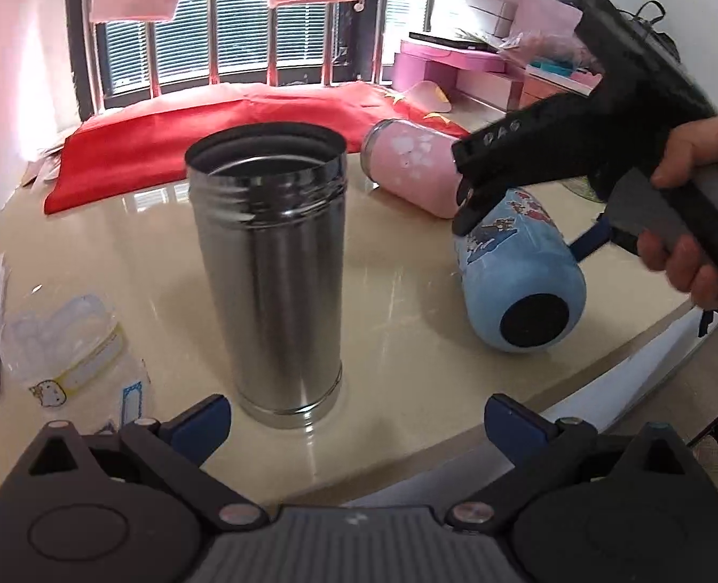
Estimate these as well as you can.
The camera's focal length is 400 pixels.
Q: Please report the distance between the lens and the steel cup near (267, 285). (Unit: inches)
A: 6.0 in.
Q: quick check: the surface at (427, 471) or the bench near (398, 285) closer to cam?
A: The surface at (427, 471).
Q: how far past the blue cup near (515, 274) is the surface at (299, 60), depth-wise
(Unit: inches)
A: 24.7 in.
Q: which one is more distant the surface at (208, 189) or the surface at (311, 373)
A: The surface at (311, 373).
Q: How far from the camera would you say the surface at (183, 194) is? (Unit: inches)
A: 16.9 in.
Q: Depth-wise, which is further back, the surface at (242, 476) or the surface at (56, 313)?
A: The surface at (242, 476).
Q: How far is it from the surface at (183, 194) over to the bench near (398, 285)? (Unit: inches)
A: 11.2 in.
